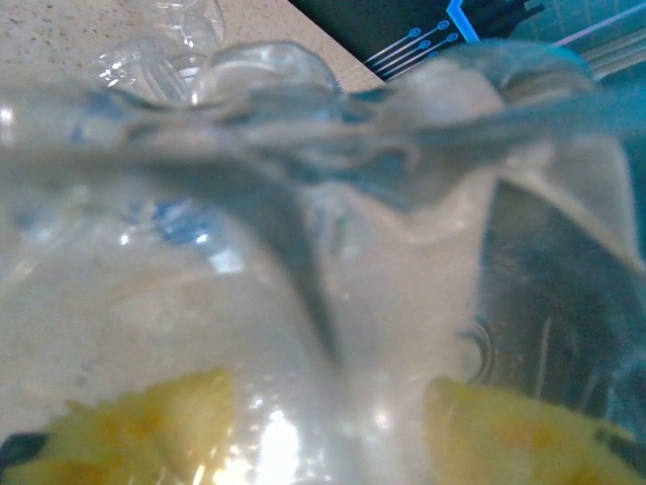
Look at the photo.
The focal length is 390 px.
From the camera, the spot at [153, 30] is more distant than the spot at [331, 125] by 13.9 cm.
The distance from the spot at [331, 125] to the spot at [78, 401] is 14.5 cm.
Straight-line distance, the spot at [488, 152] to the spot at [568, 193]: 3.7 cm.
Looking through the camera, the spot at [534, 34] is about 63.1 cm away.
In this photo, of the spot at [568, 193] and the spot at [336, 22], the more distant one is the spot at [336, 22].
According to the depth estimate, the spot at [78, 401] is 12.7 cm from the camera.
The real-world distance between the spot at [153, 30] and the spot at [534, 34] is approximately 59.6 cm.
